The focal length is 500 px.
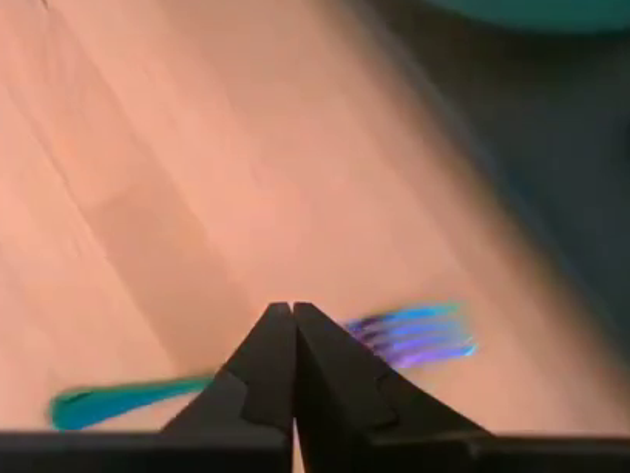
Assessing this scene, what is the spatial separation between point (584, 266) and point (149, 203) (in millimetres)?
200

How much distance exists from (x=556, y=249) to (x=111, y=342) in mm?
206

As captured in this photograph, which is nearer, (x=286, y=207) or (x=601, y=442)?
(x=601, y=442)

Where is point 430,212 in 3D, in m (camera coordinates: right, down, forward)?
(0.051, -0.011, 0.235)

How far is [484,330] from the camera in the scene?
0.752 ft

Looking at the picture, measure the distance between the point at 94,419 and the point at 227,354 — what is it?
68 mm

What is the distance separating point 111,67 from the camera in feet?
0.808

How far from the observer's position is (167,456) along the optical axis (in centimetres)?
3.3

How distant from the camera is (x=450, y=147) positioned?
0.242 m

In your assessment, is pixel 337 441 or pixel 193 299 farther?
pixel 193 299

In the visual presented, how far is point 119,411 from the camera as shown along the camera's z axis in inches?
8.62

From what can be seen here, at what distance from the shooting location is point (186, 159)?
243mm

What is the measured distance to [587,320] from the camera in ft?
0.759

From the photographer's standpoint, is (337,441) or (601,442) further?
(337,441)

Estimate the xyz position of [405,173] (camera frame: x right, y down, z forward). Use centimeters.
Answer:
(4.0, -2.9, 23.9)

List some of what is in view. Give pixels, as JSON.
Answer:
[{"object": "fork", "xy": [193, 385]}]

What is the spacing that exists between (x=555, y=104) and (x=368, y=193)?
0.305ft

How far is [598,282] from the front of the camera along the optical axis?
23.3 centimetres
